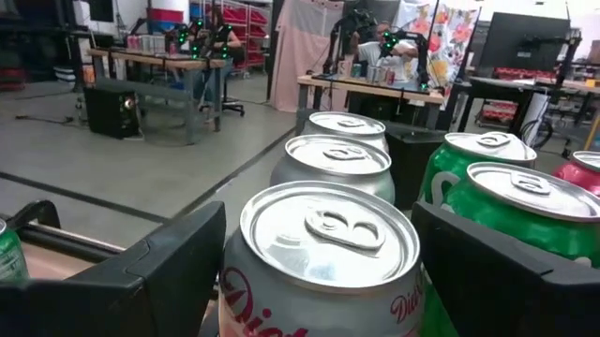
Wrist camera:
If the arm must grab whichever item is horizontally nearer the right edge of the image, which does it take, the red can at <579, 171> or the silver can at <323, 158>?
the red can
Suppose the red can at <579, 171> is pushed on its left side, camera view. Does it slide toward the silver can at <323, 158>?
no
